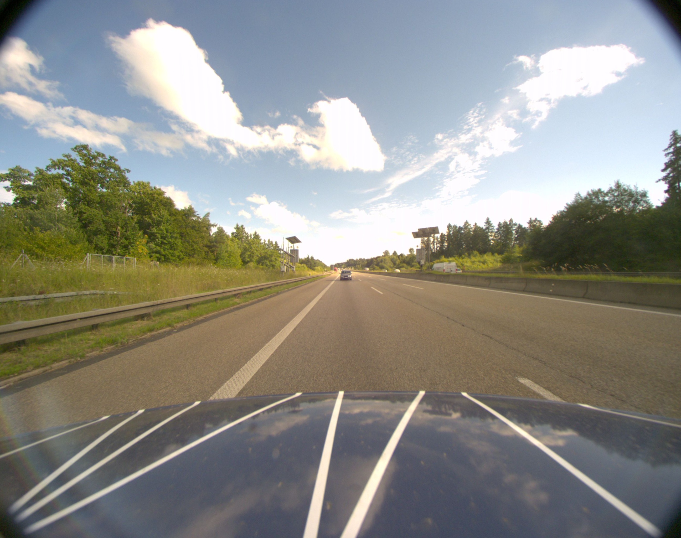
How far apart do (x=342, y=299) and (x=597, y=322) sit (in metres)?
9.99

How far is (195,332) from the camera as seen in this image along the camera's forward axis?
273 inches

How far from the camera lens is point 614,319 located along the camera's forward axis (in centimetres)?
718

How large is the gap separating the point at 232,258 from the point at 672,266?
275 feet

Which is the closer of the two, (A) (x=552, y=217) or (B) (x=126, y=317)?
(B) (x=126, y=317)

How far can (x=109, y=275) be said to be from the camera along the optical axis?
1147cm

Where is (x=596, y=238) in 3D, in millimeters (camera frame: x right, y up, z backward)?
(32273, 4200, -30362)

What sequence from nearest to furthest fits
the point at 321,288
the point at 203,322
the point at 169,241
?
the point at 203,322 → the point at 321,288 → the point at 169,241

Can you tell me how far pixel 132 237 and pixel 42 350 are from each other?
50.4m

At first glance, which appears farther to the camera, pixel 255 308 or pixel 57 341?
pixel 255 308

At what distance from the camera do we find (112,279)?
1185 centimetres

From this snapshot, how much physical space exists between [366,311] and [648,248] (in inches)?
1539

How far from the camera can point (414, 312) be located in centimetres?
897

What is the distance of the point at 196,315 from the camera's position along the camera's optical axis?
872 centimetres

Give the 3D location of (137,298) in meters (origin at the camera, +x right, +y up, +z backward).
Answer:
(-8.47, -1.09, -9.91)

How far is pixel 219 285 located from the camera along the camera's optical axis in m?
17.4

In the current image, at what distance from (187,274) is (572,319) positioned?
67.0 feet

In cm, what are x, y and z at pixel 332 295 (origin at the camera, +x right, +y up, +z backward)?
(-63, -157, -1608)

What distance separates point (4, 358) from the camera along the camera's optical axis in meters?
4.18

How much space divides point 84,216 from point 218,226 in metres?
38.0

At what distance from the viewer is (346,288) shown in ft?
69.4

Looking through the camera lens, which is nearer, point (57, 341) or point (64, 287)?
point (57, 341)

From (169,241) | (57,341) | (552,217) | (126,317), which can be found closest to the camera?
(57,341)
